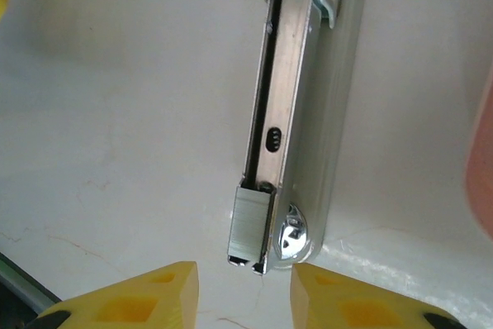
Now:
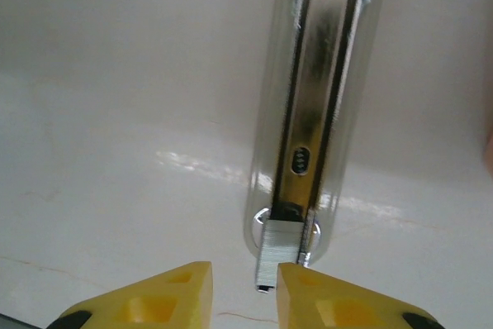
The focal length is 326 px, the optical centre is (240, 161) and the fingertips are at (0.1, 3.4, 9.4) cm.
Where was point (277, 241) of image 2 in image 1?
[247, 211]
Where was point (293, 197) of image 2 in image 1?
[267, 175]
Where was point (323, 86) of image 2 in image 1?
[290, 75]
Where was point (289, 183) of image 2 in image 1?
[263, 162]
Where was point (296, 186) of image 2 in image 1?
[269, 164]
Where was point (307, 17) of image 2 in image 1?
[279, 22]
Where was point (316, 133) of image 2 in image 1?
[287, 115]
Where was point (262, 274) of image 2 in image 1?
[232, 244]
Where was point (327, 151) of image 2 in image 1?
[307, 138]
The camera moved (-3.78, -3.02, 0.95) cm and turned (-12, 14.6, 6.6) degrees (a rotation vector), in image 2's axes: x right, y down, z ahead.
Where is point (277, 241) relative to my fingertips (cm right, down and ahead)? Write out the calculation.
Same point in image 1: (247, 211)
Lens distortion: small
Corrected for the turn = (247, 211) rotated by (12, -14.6, -6.6) degrees = (165, 146)
Shift in x = 165 - 277 = -112 px
Pixels from centre = 165 - 240 = -75 px
Depth = (focal length * move right - pixels from centre * move ahead) / shift = (326 * (-3.78) - (-75) * 0.95) / (-112) = (-1232.28 - (-71.25)) / (-112) = -1161.03 / (-112) = 10.4 cm
Right of the camera = (x - centre x) * depth / focal length = (277 - 240) * 10.4 / 326 = 1.2 cm
Down from the camera = (y - centre y) * depth / focal length = (241 - 161) * 10.4 / 326 = 2.6 cm
Offset = (right, down, depth) - fingertips = (1.2, 2.6, 10.4) - (0.1, 3.4, 9.4) = (1.1, -0.8, 1.0) cm
Between the fingers? maybe
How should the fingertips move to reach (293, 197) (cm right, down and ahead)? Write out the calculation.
Same point in image 1: (267, 175)
Lens distortion: small
Corrected for the turn = (267, 175) rotated by (12, -14.6, -6.6) degrees = (180, 107)
Shift in x = 180 - 293 = -113 px
Pixels from centre = 180 - 240 = -60 px
Depth = (focal length * move right - pixels from centre * move ahead) / shift = (326 * (-3.78) - (-60) * 0.95) / (-113) = (-1232.28 - (-57)) / (-113) = -1175.28 / (-113) = 10.4 cm
Right of the camera = (x - centre x) * depth / focal length = (293 - 240) * 10.4 / 326 = 1.7 cm
Down from the camera = (y - centre y) * depth / focal length = (197 - 161) * 10.4 / 326 = 1.1 cm
Offset = (right, down, depth) - fingertips = (1.7, 1.1, 10.4) - (0.1, 3.4, 9.4) = (1.6, -2.3, 1.0) cm
Between the fingers? no
